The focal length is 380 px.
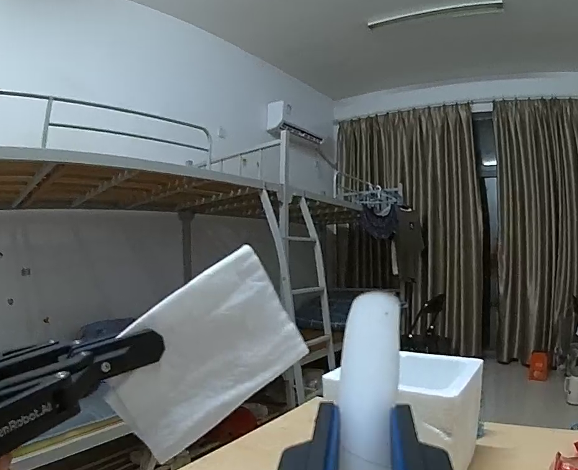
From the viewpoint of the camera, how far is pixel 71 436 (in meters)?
1.153

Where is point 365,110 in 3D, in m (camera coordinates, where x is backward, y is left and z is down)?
(-4.439, -0.867, -1.544)

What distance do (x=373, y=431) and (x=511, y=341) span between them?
3816 mm

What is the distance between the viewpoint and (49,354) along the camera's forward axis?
0.189 metres

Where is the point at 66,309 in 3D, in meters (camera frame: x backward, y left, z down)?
(-2.084, 1.424, 0.374)

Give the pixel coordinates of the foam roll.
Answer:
(370,384)

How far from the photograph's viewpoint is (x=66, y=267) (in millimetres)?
2123

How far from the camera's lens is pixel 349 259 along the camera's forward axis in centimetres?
439.2

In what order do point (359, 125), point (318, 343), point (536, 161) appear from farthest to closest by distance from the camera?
point (359, 125) → point (536, 161) → point (318, 343)

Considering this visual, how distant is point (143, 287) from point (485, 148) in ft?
11.553

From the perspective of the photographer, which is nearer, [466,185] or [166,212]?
[166,212]

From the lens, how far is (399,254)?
360.9 cm

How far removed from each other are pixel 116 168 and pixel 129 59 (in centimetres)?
155.2

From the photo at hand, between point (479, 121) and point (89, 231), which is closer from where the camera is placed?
point (89, 231)

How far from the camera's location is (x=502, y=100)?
3392mm

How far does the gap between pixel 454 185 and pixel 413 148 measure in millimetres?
641

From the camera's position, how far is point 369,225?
3139 millimetres

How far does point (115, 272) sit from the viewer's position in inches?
94.53
